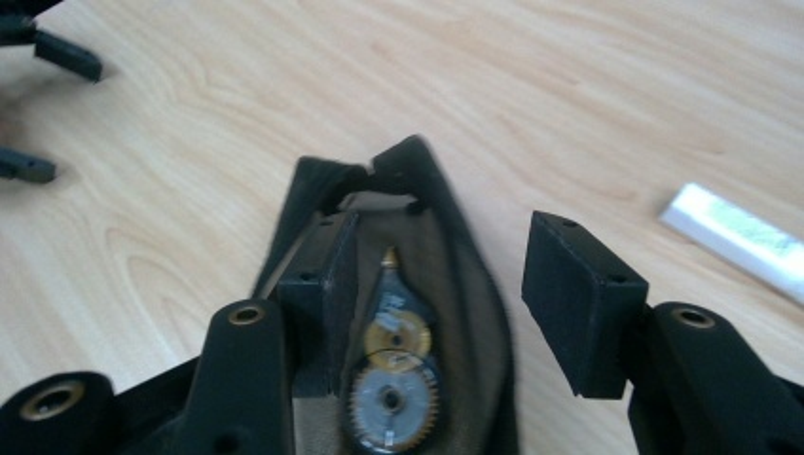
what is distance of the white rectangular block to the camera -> I'd say 20.4 centimeters.
